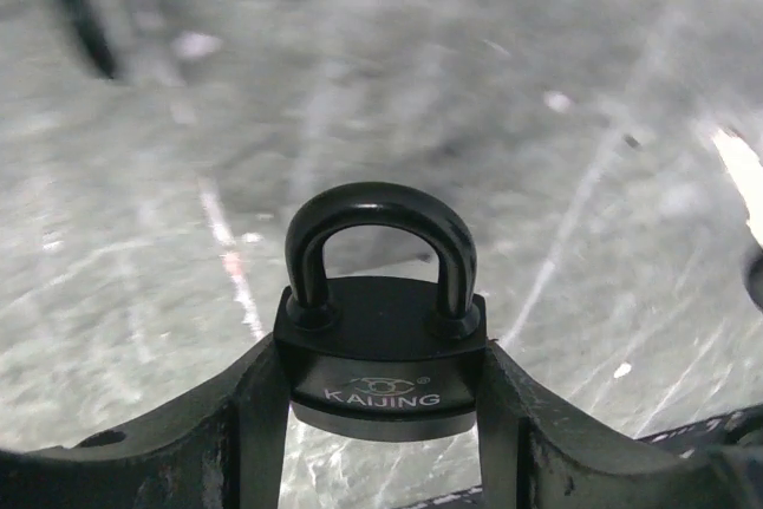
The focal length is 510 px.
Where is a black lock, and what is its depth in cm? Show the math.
Position in the image: (380, 337)
Edge pixels: (282, 298), (485, 325)
Size in pixels = √((485 − 282)² + (325 − 298)²) = 205 px
Physical size ≈ 5.2 cm
Distance = focal length × physical size ÷ size in pixels = 510 × 5.2 ÷ 205 = 12.9 cm
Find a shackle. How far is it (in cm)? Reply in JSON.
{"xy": [375, 203], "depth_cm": 9.6}
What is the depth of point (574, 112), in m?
0.175
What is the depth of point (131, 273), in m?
0.168
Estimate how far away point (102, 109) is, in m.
0.138
